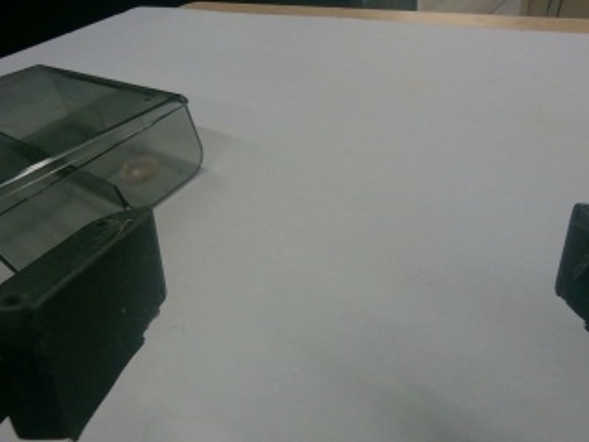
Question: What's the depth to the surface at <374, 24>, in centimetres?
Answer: About 42.9 centimetres

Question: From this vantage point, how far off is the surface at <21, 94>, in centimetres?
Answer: About 33.3 centimetres

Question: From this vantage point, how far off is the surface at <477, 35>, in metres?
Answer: About 0.356 metres

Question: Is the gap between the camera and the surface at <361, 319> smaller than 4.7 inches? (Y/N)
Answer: N

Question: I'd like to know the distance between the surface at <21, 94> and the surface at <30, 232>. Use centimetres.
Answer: About 19.3 centimetres

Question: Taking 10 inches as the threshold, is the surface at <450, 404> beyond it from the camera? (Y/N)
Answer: N

